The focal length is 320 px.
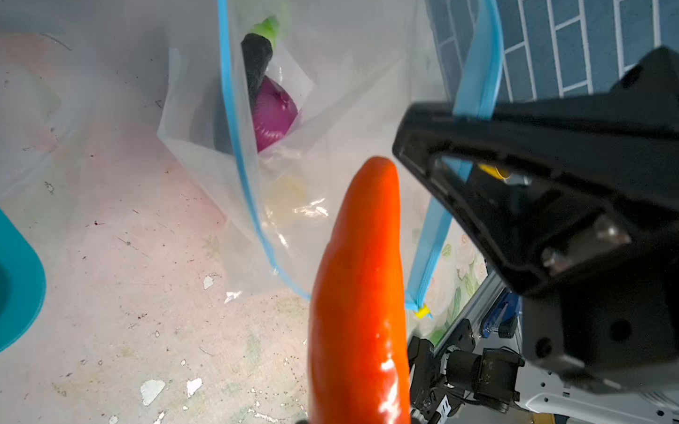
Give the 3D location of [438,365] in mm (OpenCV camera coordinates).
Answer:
(179, 260, 533)

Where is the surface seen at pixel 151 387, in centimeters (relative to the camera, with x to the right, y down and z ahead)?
(-16.8, 14.8, 27.7)

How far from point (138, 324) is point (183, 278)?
50mm

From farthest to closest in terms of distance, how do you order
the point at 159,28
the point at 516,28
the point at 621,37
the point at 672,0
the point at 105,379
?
the point at 516,28 → the point at 621,37 → the point at 672,0 → the point at 159,28 → the point at 105,379

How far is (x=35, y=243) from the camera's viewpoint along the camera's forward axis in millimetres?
247

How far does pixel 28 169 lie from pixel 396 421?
313 mm

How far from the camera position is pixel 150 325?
28.3cm

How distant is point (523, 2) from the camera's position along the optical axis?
568 mm

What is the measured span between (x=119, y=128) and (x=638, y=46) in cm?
68.4

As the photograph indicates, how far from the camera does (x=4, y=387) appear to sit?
0.23 m

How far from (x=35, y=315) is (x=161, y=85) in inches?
8.53

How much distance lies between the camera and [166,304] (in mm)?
293

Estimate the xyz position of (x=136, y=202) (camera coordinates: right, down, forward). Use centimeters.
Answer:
(-17.7, -0.6, 29.0)

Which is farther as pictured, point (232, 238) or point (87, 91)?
point (232, 238)

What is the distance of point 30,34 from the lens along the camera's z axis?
264 millimetres

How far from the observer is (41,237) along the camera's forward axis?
0.25 meters

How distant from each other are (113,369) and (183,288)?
80 millimetres

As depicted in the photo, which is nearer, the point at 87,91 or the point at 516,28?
the point at 87,91

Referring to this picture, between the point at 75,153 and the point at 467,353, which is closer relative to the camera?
the point at 75,153

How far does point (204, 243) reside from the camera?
0.32m

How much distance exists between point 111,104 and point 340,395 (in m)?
0.32

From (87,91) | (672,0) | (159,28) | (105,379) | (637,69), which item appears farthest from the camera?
(672,0)

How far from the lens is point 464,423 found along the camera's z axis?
0.59 m
